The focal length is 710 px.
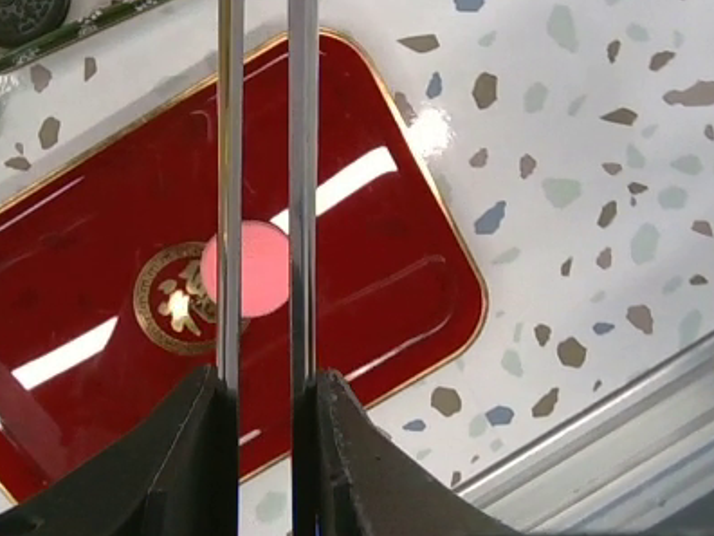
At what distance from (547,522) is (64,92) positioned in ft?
1.100

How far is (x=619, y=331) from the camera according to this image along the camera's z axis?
378mm

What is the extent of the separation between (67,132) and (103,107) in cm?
1.9

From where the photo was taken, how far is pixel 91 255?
304 millimetres

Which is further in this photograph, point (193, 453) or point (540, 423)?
point (540, 423)

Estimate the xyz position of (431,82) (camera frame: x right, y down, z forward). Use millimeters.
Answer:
(33, -83, 318)

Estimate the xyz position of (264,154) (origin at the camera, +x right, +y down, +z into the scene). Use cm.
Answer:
(-4.1, -5.0, 30.7)

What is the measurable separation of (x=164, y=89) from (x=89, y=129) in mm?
37

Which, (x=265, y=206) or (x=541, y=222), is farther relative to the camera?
(x=541, y=222)

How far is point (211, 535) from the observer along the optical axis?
12.3 centimetres

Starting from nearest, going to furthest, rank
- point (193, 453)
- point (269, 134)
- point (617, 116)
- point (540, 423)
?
point (193, 453) → point (269, 134) → point (617, 116) → point (540, 423)

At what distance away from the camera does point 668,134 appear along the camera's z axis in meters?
0.351

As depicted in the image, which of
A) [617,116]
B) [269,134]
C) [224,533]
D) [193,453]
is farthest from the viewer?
[617,116]

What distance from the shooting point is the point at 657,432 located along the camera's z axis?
1.312 feet

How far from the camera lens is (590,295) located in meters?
0.367

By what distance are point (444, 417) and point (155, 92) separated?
0.215 metres

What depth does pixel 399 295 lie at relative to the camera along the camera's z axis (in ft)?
1.124

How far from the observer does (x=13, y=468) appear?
31.7 centimetres

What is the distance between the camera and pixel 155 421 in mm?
107

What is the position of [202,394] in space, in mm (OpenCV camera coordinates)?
(-27, 22, 120)

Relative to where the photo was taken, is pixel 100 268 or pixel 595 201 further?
pixel 595 201

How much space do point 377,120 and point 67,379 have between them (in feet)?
0.609

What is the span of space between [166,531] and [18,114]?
254 mm
